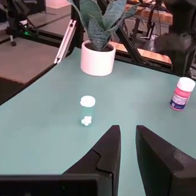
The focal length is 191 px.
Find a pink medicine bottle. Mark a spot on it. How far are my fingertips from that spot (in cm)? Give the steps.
Where the fingertips would meet: pixel (131, 135), depth: about 10.9 cm
Pink medicine bottle: pixel (182, 94), depth: about 44.8 cm
Ahead = object depth - fingertip depth = 44.8 - 10.9 = 33.9 cm
Right of the fingertips: about 15.3 cm
Down from the fingertips: about -3.9 cm
Straight-line distance = sqrt(ahead^2 + right^2 + down^2) = sqrt(33.9^2 + 15.3^2 + (-3.9)^2) = 37.4 cm
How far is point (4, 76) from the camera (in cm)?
197.7
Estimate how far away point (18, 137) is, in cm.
33.9
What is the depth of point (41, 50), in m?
2.56
